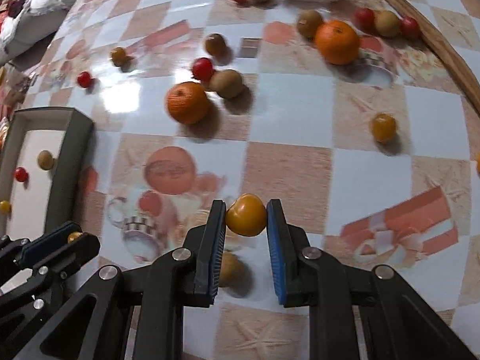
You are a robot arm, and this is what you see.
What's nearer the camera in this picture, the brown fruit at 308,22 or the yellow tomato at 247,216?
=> yellow tomato
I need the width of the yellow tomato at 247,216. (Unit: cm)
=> 1.9
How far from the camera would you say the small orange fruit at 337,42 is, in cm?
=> 16.9
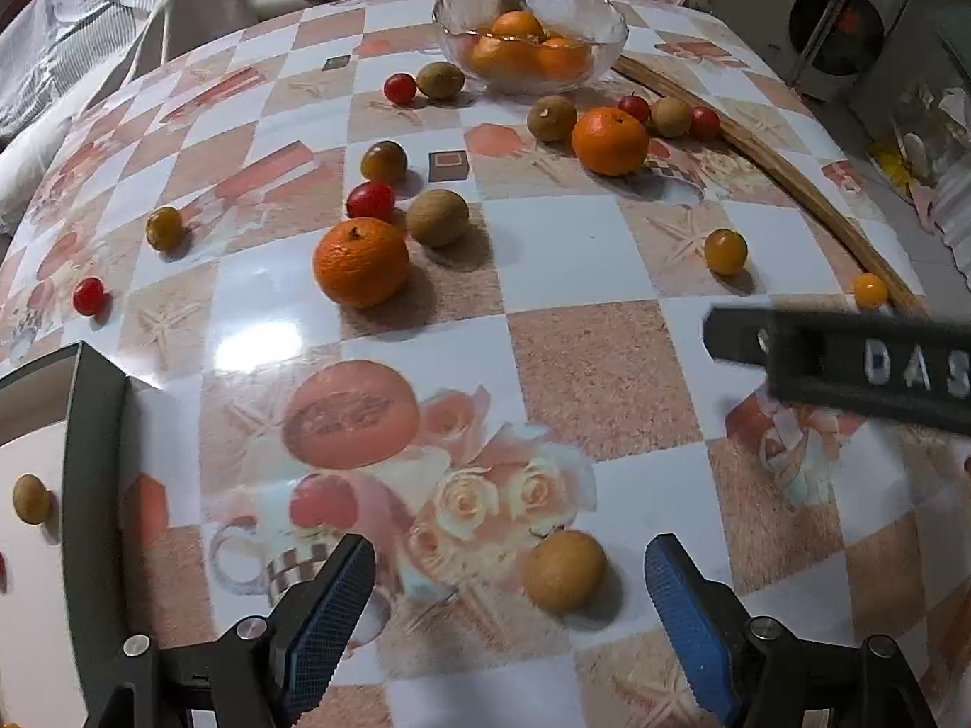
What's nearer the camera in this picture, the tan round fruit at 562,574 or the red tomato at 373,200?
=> tan round fruit
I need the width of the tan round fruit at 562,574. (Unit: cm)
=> 2.7
